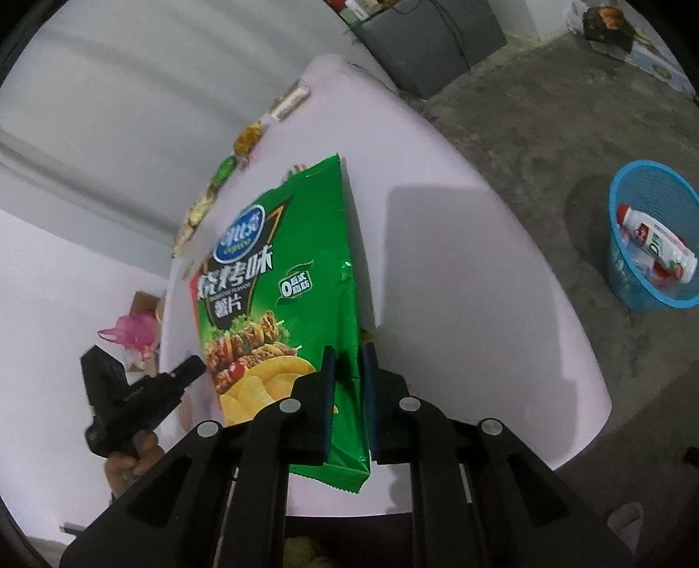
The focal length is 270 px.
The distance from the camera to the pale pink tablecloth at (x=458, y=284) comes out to 12.7 cm.
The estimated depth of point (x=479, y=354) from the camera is 11.1 cm.
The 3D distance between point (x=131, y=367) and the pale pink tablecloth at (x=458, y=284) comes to 166.7 cm.
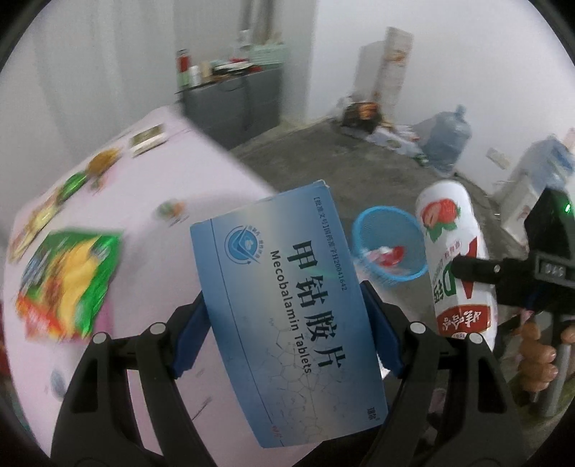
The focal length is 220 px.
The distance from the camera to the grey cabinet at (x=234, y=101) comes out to 93.1 cm.
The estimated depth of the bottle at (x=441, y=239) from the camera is 15.7 cm.
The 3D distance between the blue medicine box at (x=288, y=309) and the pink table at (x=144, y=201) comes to 28.5 cm.
